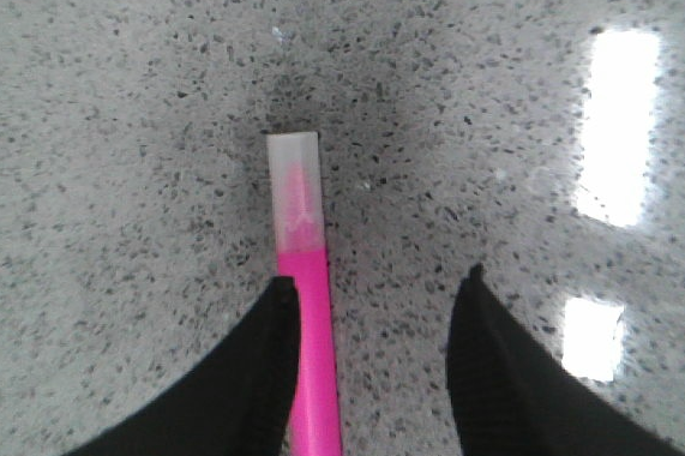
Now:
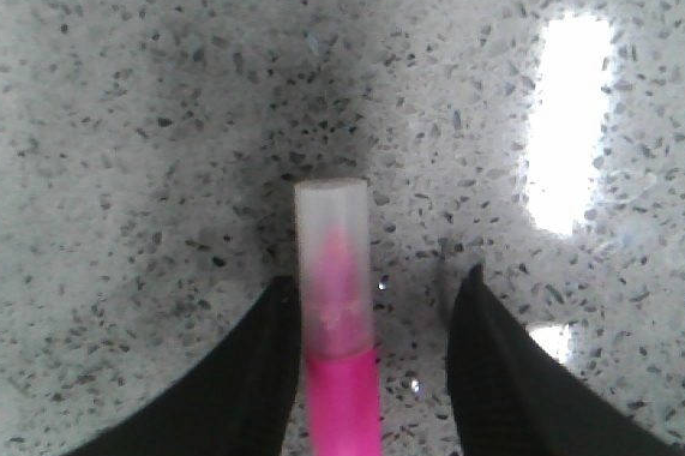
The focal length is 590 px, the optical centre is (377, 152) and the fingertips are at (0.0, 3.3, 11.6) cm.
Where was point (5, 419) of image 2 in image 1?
[73, 307]
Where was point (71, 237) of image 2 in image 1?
[120, 176]
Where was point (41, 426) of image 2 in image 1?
[98, 312]
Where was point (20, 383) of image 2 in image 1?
[85, 281]
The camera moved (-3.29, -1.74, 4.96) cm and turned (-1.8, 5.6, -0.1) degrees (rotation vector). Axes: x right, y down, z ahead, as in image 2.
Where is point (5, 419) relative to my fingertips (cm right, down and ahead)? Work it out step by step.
Match in image 1: (73, 307)
Lens distortion: small
Without the rotation = (73, 307) rotated by (1.8, -5.6, 0.1) degrees = (-2, 295)
Disparity in y = 295 - 419 = -124 px
Pixels from centre = 295 - 152 = 143 px
Depth = (focal length * move down - pixels from centre * move ahead) / disparity = (590 * (-1.74) - 143 * 4.96) / (-124) = (-1026.6 - 709.28) / (-124) = -1735.88 / (-124) = 14.0 cm
Right of the camera = (x - centre x) * depth / focal length = (5 - 377) * 14.0 / 590 = -8.8 cm
Down from the camera = (y - centre y) * depth / focal length = (419 - 152) * 14.0 / 590 = 6.3 cm
Offset = (right, down, depth) - fingertips = (-8.8, 6.3, 14.0) - (0.0, 3.3, 11.6) = (-8.8, 3.0, 2.4) cm
Would closing now pinch that exact spot? no
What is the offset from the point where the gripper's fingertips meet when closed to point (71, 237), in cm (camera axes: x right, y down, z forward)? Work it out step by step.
Match in image 1: (120, 176)
Lens distortion: small
Without the rotation = (120, 176) rotated by (1.8, -5.6, 0.1) degrees = (48, 158)
Disparity in y = 158 - 237 = -79 px
Pixels from centre = 158 - 152 = 6 px
Depth = (focal length * move down - pixels from centre * move ahead) / disparity = (590 * (-1.74) - 6 * 4.96) / (-79) = (-1026.6 - 29.76) / (-79) = -1056.36 / (-79) = 13.4 cm
Right of the camera = (x - centre x) * depth / focal length = (71 - 377) * 13.4 / 590 = -6.9 cm
Down from the camera = (y - centre y) * depth / focal length = (237 - 152) * 13.4 / 590 = 1.9 cm
Offset = (right, down, depth) - fingertips = (-6.9, 1.9, 13.4) - (0.0, 3.3, 11.6) = (-6.9, -1.4, 1.8) cm
Would closing now pinch that exact spot? no
